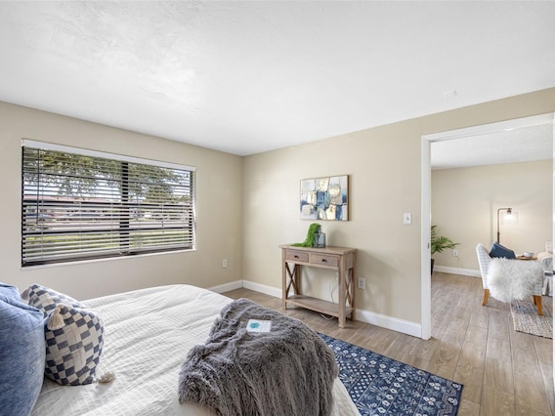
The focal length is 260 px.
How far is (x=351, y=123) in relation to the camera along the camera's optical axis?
2964mm

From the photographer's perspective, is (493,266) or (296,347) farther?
(493,266)

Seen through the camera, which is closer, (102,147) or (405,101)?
(405,101)

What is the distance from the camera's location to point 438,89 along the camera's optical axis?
84.7 inches

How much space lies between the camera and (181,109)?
257cm

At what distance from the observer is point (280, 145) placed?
3.83 m

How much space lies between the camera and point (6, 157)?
237cm

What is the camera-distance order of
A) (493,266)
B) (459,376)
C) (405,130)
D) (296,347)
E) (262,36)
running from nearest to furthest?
1. (296,347)
2. (262,36)
3. (459,376)
4. (405,130)
5. (493,266)

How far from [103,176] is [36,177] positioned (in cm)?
58

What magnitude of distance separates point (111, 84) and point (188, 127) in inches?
41.1

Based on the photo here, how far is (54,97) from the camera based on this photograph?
228cm

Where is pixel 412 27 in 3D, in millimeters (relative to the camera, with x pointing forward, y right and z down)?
(1457, 755, -1005)

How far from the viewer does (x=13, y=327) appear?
2.60ft

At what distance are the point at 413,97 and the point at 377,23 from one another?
42.3 inches

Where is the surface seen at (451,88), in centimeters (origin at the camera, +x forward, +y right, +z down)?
(213, 142, -98)

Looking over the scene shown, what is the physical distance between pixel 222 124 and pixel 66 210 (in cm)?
188

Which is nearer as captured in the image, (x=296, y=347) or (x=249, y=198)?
(x=296, y=347)

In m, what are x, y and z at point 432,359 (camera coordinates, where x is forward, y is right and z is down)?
(2.27, 1.35, 1.32)

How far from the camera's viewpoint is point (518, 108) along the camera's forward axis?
2.22 m

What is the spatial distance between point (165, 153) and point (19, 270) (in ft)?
6.33

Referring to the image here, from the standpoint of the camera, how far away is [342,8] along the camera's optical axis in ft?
4.36

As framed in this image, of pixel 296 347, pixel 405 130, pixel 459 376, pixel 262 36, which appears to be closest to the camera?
pixel 296 347

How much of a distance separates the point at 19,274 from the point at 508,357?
4497 mm
